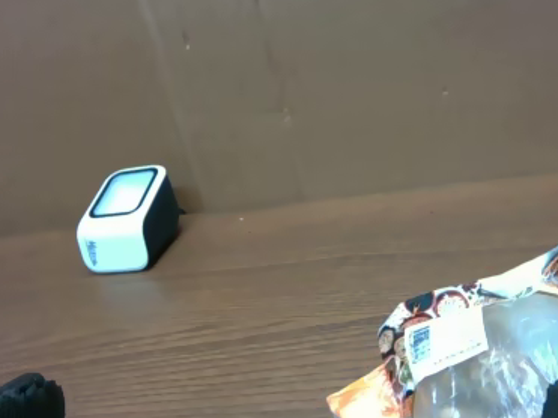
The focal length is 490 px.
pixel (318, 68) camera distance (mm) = 577
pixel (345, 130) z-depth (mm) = 600
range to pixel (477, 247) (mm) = 453
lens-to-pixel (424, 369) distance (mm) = 255
